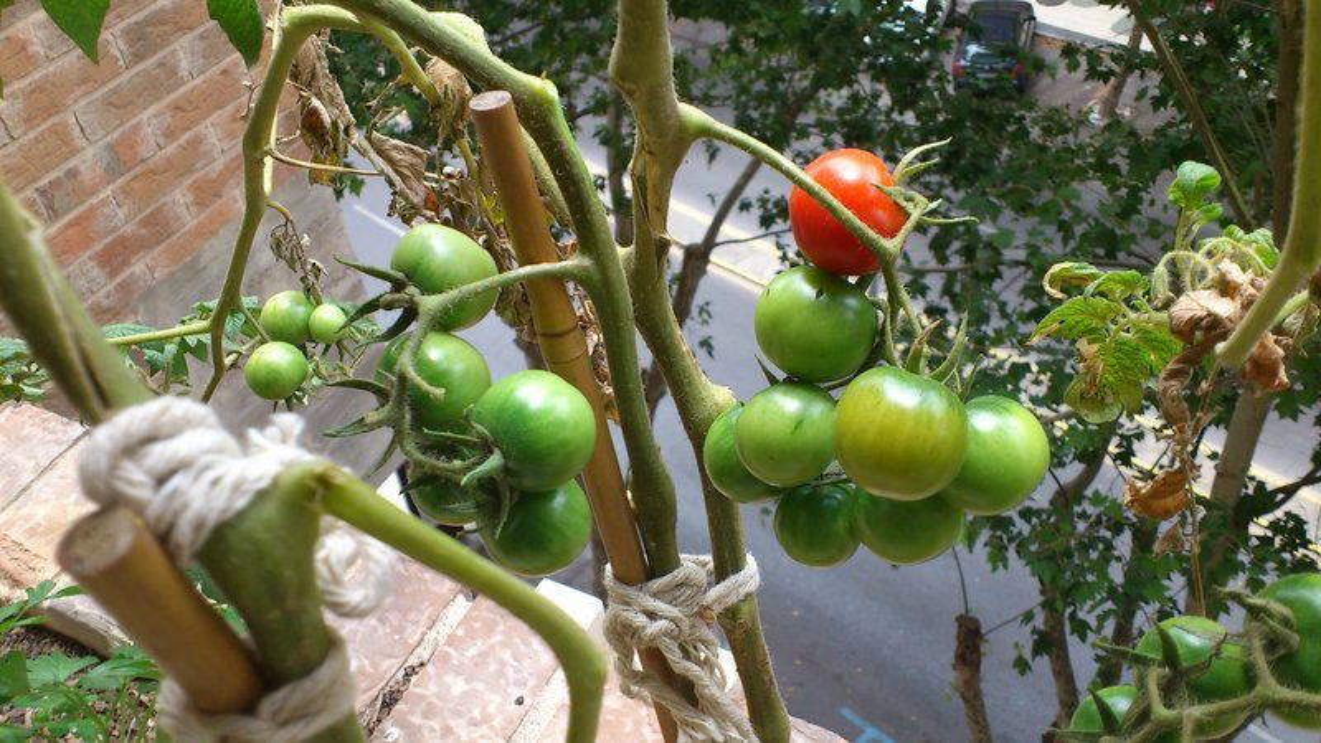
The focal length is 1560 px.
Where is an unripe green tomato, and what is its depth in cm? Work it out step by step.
Position in the image: (814, 324)
Edge pixels: (758, 298), (871, 352)
Size in the image = √((871 − 758)² + (352 − 298)²) = 125 px
True size ≈ 4.0 cm
Distance from the camera = focal length × true size / size in the image = 1560 × 4.0 / 125 = 49.9 cm
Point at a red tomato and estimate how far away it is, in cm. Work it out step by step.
Position in the image: (856, 200)
Edge pixels: (828, 269), (861, 151)
Size in the image = √((861 − 828)² + (269 − 151)²) = 123 px
True size ≈ 4.1 cm
Distance from the camera = focal length × true size / size in the image = 1560 × 4.1 / 123 = 52.0 cm
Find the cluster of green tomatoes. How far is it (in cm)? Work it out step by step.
Position in the image: (466, 413)
Edge pixels: (298, 291), (585, 545)
Size in the image = √((585 − 298)² + (545 − 291)²) = 383 px
True size ≈ 12.3 cm
Distance from the camera = focal length × true size / size in the image = 1560 × 12.3 / 383 = 50.1 cm
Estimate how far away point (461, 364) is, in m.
0.500
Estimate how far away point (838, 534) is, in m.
0.527
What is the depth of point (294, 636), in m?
0.348
